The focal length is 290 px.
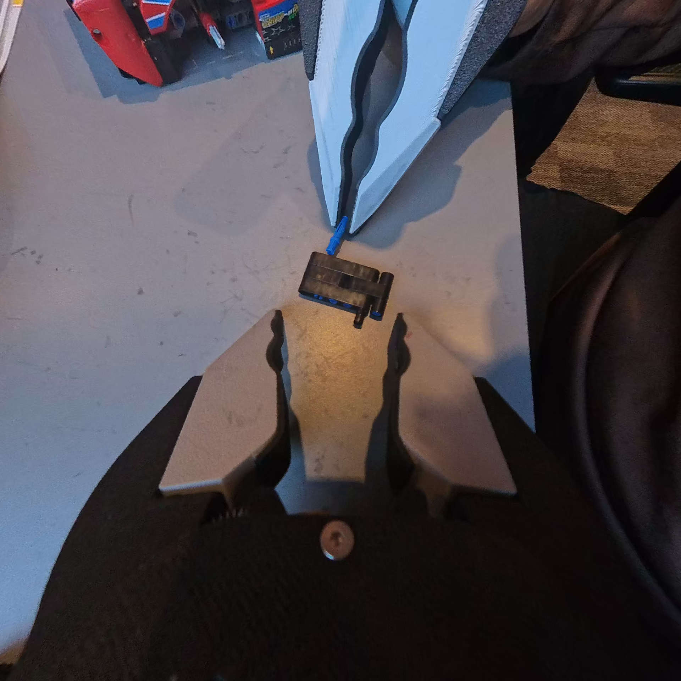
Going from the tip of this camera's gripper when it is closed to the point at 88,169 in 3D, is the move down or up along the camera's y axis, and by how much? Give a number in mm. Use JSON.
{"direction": "up", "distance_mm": 88}

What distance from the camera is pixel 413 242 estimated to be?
16.7cm

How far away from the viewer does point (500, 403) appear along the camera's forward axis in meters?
0.082

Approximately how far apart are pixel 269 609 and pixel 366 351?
0.116m

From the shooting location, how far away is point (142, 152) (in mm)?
176

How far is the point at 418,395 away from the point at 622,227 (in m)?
0.335

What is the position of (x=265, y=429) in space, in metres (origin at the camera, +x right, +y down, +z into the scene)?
(-0.019, 0.023, 0.074)

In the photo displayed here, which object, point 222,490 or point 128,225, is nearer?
point 222,490

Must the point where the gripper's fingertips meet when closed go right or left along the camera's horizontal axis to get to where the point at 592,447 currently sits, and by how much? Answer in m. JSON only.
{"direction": "right", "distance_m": 0.160}

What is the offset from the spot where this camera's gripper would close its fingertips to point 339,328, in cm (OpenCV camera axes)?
(0.0, 0.9, 0.1)

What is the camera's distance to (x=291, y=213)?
0.169 meters

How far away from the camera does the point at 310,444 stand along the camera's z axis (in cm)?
13.9

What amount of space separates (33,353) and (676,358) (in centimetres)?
33.7

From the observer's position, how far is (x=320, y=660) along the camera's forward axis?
3.8 cm

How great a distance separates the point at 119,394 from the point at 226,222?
10.7 cm

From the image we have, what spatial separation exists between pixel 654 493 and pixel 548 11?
0.261 metres

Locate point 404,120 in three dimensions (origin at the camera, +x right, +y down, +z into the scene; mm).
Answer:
(28, -97, 126)

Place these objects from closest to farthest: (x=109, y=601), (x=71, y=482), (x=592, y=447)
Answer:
(x=109, y=601), (x=71, y=482), (x=592, y=447)

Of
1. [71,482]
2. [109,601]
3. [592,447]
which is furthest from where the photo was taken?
[592,447]

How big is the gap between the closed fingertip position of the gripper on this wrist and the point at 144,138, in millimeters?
167

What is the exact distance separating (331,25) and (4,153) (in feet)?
0.678

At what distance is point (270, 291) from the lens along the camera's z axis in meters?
0.157

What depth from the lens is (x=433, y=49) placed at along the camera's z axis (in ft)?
0.370

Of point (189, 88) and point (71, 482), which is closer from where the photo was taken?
point (71, 482)

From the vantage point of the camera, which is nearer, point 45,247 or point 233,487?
point 233,487

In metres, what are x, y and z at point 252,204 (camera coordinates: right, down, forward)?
(-0.052, -0.081, 0.170)

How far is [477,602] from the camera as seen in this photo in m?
0.043
